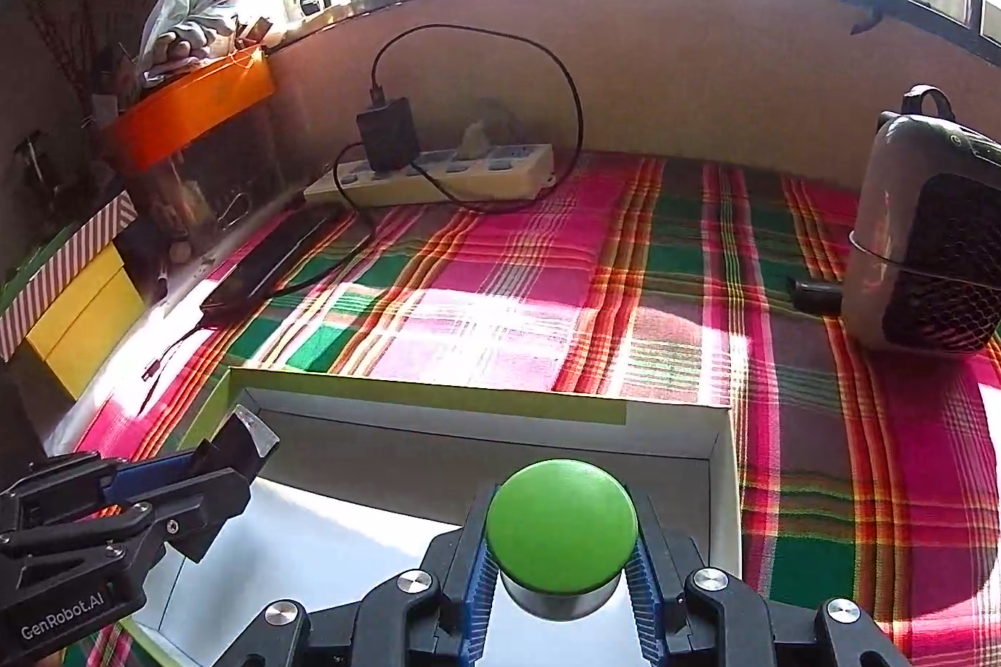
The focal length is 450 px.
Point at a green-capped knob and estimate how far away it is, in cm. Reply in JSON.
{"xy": [560, 524], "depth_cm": 9.7}
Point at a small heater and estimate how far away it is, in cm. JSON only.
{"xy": [916, 274], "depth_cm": 15.8}
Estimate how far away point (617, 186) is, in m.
0.36
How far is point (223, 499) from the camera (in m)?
0.13
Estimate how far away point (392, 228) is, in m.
0.34
